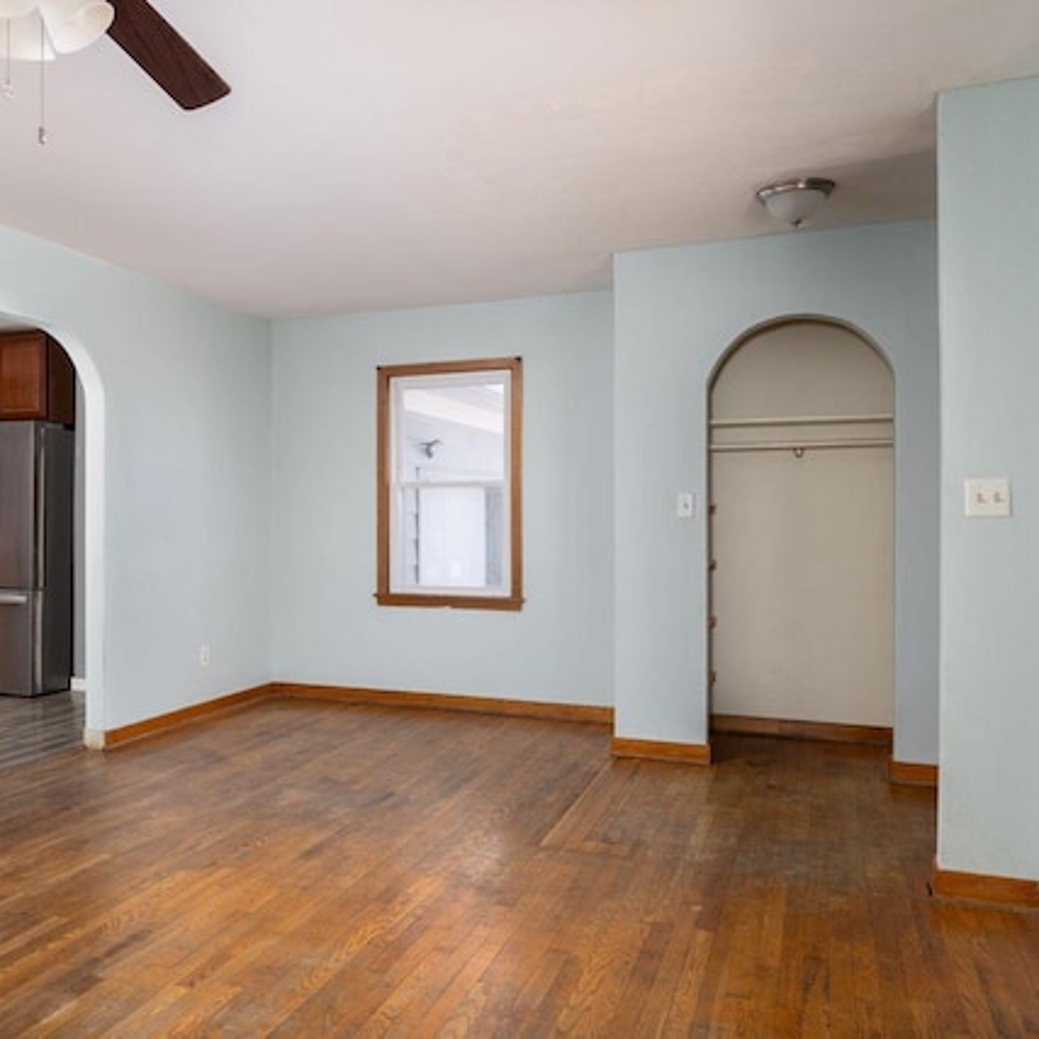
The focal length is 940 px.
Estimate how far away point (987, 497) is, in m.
2.927
